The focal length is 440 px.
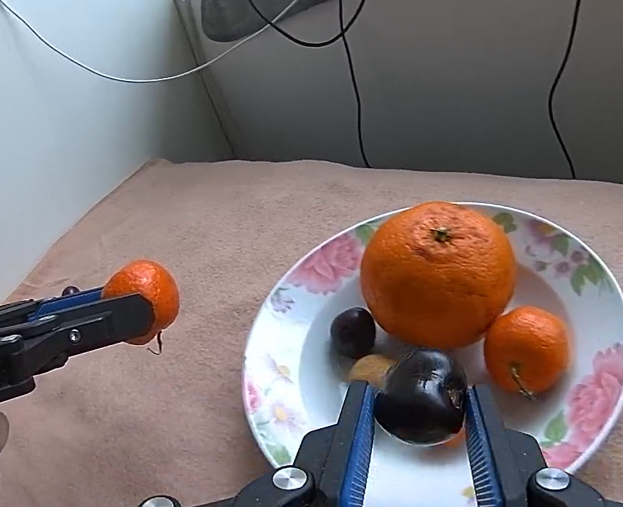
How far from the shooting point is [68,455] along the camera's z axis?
0.766 feet

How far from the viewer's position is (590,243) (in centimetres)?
22.0

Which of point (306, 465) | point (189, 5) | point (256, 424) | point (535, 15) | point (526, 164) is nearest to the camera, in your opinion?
point (306, 465)

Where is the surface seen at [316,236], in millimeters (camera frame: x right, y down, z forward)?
(3, -12, 311)

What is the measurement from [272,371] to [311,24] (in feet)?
1.309

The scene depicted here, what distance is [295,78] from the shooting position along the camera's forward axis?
1.676 feet

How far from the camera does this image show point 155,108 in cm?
56.1

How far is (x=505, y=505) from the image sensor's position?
0.205 ft

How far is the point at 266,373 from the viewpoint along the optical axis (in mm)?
199

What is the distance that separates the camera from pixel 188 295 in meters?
0.312

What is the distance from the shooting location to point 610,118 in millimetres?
325

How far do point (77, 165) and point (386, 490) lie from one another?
0.506 meters

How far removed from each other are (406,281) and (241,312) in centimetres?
13.4

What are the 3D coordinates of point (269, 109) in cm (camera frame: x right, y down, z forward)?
(-6.3, -19.4, 57.4)

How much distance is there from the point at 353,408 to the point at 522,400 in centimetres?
9.8

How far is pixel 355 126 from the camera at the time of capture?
50.4 cm

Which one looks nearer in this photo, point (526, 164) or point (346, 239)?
point (346, 239)

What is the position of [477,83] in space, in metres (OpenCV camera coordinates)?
(0.155, -0.171, 0.384)

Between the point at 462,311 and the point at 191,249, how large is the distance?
250 millimetres

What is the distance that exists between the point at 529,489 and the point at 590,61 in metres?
0.385

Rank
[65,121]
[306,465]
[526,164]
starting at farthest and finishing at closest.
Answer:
1. [65,121]
2. [526,164]
3. [306,465]

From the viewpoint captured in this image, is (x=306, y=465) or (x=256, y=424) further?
(x=256, y=424)

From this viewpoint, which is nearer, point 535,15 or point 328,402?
point 328,402
